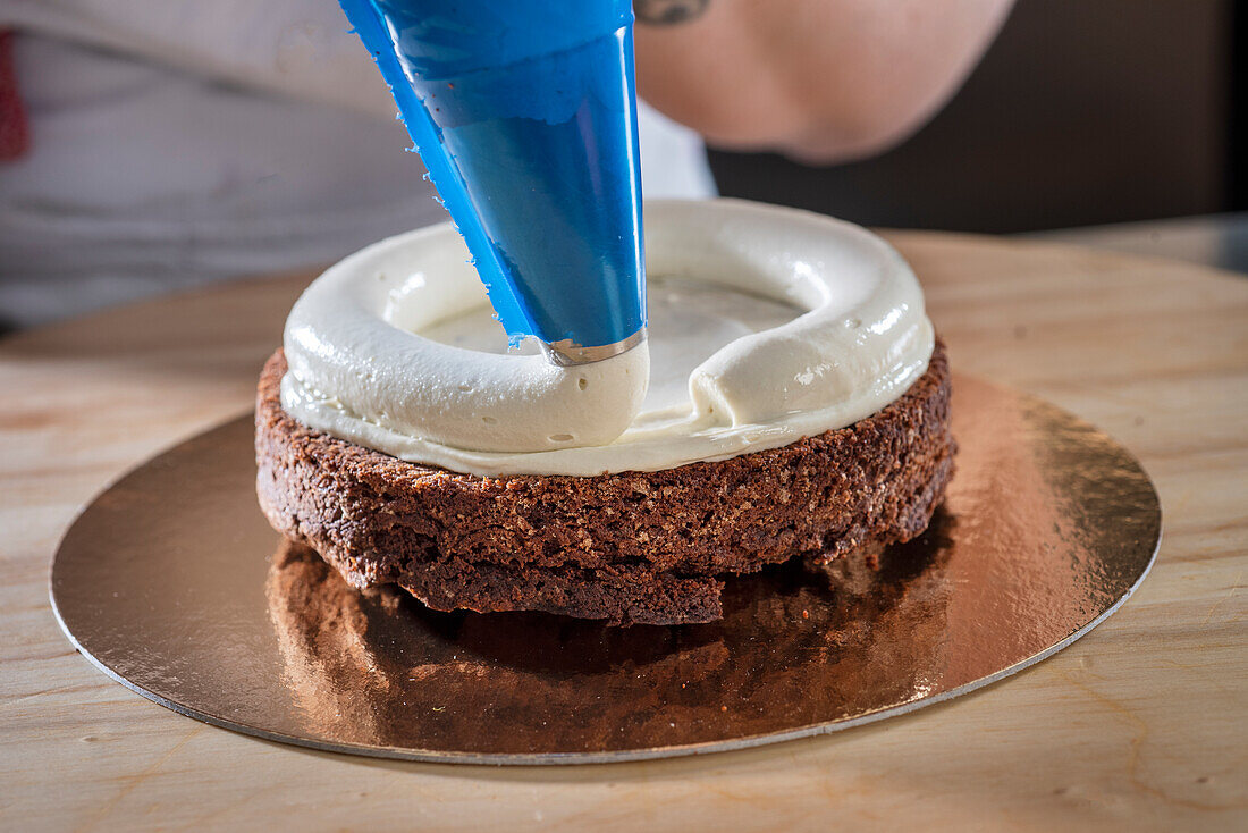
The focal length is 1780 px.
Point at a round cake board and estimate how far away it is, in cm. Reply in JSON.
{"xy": [606, 683], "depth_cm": 36.6}
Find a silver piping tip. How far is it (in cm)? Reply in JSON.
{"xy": [588, 353], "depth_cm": 36.5}
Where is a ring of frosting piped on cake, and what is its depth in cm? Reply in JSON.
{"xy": [621, 439], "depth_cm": 38.2}
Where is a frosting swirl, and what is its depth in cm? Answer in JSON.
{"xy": [601, 414], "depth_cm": 37.4}
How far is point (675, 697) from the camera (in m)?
0.360
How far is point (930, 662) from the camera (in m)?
0.367
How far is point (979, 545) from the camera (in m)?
0.417
